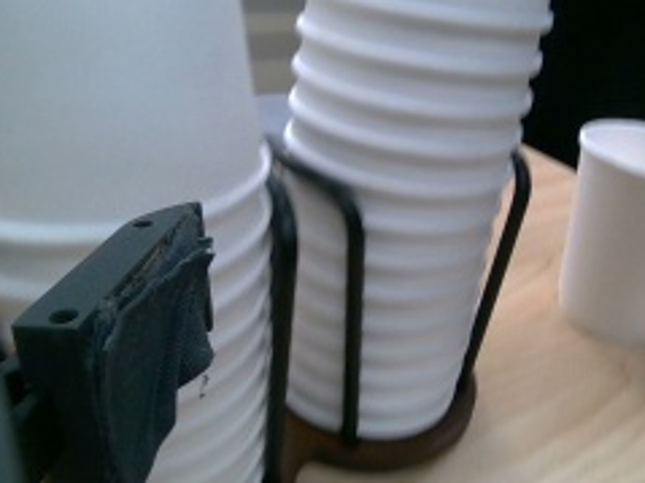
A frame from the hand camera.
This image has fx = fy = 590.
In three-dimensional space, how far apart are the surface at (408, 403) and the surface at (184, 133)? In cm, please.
15.4 cm

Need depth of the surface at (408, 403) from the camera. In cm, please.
24.1 cm

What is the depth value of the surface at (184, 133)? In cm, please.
13.7 cm

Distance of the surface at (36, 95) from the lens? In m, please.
0.123 m

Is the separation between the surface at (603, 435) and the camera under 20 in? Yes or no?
Yes

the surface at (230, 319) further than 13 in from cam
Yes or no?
No

